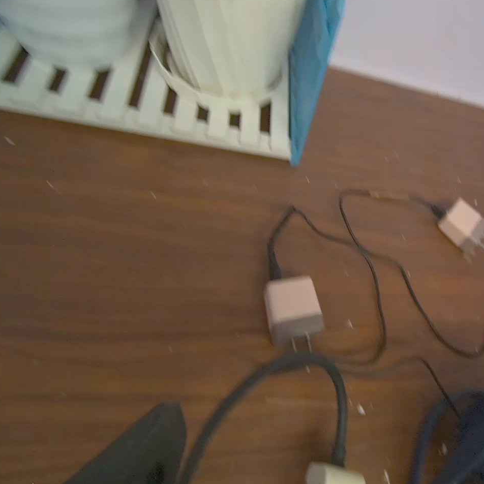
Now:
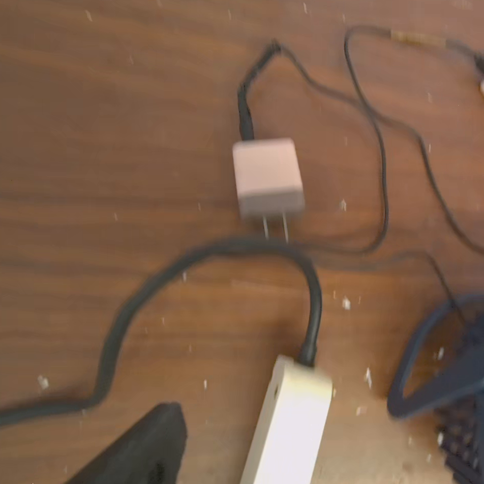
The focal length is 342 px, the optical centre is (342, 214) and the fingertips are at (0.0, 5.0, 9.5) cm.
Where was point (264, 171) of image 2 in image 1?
[292, 301]
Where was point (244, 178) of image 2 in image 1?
[277, 308]
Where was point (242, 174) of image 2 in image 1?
[276, 305]
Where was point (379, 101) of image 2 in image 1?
[367, 242]
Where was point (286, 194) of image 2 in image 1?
[310, 318]
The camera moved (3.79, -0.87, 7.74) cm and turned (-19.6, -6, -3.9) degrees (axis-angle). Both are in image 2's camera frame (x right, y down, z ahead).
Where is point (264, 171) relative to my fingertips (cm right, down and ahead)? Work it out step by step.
Match in image 1: (292, 301)
Lens distortion: small
With the camera's turn undone = (292, 301) rotated by (19.6, 6, 3.9) degrees = (328, 180)
Shift in x = 328 − 264 = 64 px
Pixels from centre = 328 − 342 = -14 px
Depth = (focal length × move right − pixels from centre × move ahead) / shift = (342 × 3.79 − (-14) × 7.74) / 64 = (1296.18 − (-108.36)) / 64 = 1404.54 / 64 = 21.9 cm
Right of the camera ≈ -5.0 cm
Down from the camera ≈ -2.6 cm
From the fingertips = (right, down, depth) − fingertips = (-5.0, -2.6, 21.9) − (0.0, 5.0, 9.5) = (-5.0, -7.6, 12.4) cm
Between the fingers? no
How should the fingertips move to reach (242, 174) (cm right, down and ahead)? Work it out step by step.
Match in image 1: (276, 305)
Lens distortion: small
With the camera's turn undone = (276, 305) rotated by (19.6, 6, 3.9) degrees = (312, 182)
Shift in x = 312 − 242 = 70 px
Pixels from centre = 312 − 342 = -30 px
Depth = (focal length × move right − pixels from centre × move ahead) / shift = (342 × 3.79 − (-30) × 7.74) / 70 = (1296.18 − (-232.2)) / 70 = 1528.38 / 70 = 21.8 cm
Right of the camera ≈ -6.4 cm
Down from the camera ≈ -2.4 cm
From the fingertips = (right, down, depth) − fingertips = (-6.4, -2.4, 21.8) − (0.0, 5.0, 9.5) = (-6.4, -7.4, 12.3) cm
Between the fingers? no
